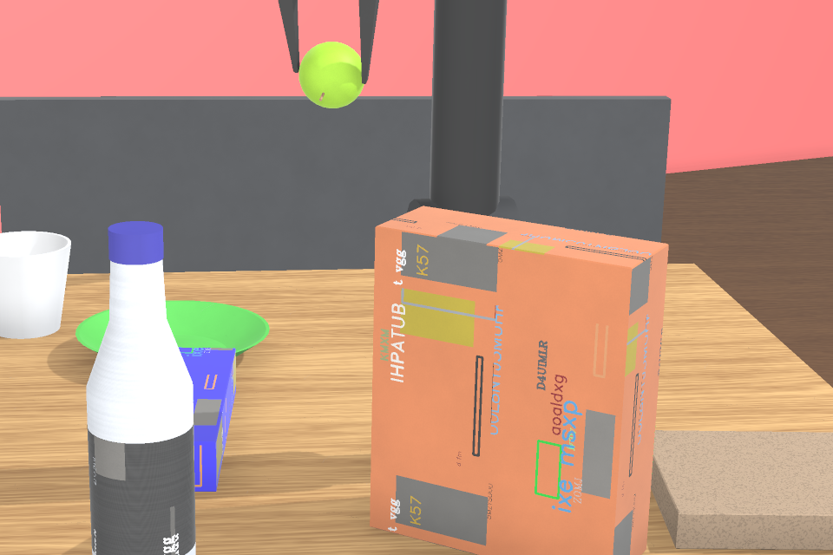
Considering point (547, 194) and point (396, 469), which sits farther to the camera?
point (547, 194)

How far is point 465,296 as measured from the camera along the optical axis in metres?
0.969

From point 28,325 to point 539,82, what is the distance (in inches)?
146.96

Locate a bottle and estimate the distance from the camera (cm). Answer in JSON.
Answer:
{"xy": [140, 411], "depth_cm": 87.4}

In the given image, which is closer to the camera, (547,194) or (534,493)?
(534,493)

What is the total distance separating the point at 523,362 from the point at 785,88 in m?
4.728

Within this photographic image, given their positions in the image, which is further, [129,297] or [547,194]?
[547,194]

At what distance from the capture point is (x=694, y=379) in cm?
133.5

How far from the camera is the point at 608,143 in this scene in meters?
1.787

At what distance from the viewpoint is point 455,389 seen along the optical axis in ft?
3.244

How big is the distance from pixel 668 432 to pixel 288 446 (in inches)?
11.01

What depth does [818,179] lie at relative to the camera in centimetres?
529.3

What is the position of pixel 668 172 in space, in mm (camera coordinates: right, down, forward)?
(849, -355, 5329)

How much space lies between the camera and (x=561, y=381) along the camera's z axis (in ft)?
3.121

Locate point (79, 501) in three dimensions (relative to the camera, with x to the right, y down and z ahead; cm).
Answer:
(-22.9, 15.2, 107.3)

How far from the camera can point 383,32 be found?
4680mm

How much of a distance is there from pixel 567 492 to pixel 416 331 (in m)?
0.137

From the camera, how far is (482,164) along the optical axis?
41.99 inches
